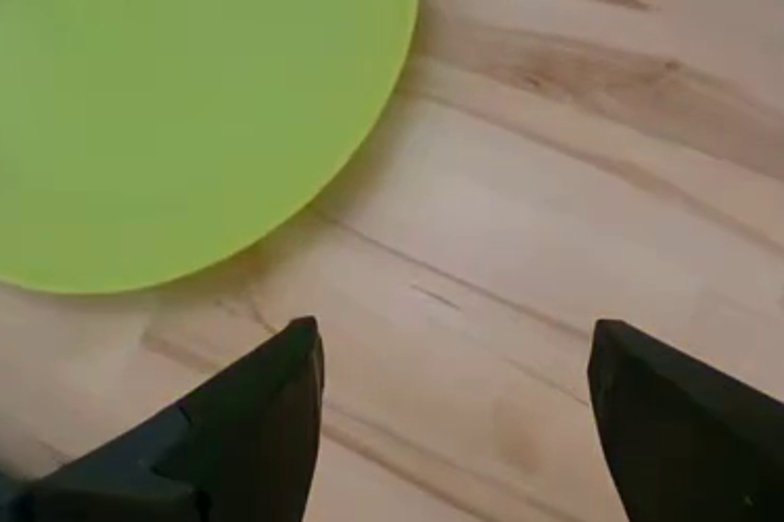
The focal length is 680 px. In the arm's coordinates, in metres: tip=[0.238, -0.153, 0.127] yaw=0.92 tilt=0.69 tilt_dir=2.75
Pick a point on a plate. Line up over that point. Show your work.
Plate: at (141, 40)
Spot straight below the gripper: (506, 402)
Offset right in the picture ≈ -0.159 m
Offset up in the picture ≈ 0.163 m
Picture right, in the arm's axes = (cos(yaw), sin(yaw)) = (cos(0.92), sin(0.92)) = (0.606, 0.796)
Picture up, in the arm's axes = (-sin(yaw), cos(yaw)) = (-0.796, 0.606)
Move = offset right × picture right + offset up × picture up = -0.159 × (0.606, 0.796) + 0.163 × (-0.796, 0.606) = (-0.226, -0.028) m
Goal = tip + move = (0.238, -0.153) + (-0.226, -0.028) = (0.012, -0.181) m
Length of the move = √((-0.226)² + (-0.028)²) = 0.228 m
Lined up before the move (within 0.02 m)? 0.228 ≥ 0.02, so no
